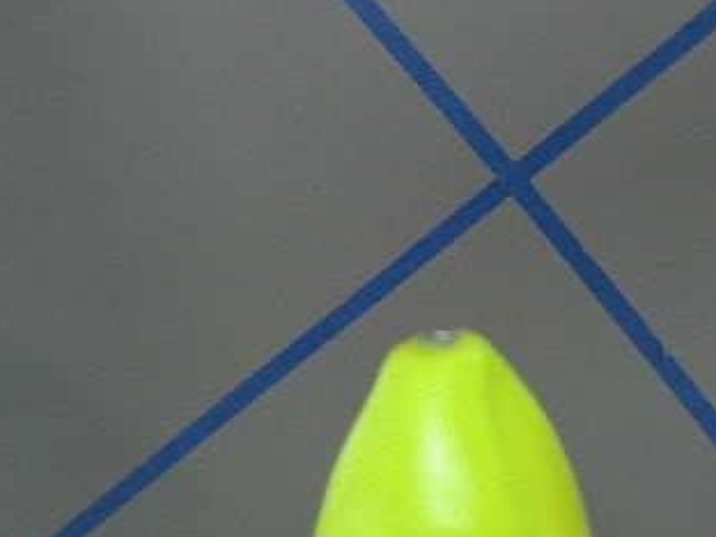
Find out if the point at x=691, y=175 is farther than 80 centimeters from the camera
nope
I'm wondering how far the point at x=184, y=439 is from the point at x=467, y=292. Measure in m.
About 0.150 meters, straight-line.
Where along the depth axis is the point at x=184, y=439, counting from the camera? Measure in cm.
It's roughly 50.3 centimeters from the lens.
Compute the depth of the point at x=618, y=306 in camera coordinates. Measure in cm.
Depth: 46.8 centimeters.
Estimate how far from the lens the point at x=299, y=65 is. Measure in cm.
The camera is 46.5 centimeters from the point at x=299, y=65.
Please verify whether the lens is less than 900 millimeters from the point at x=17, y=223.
yep
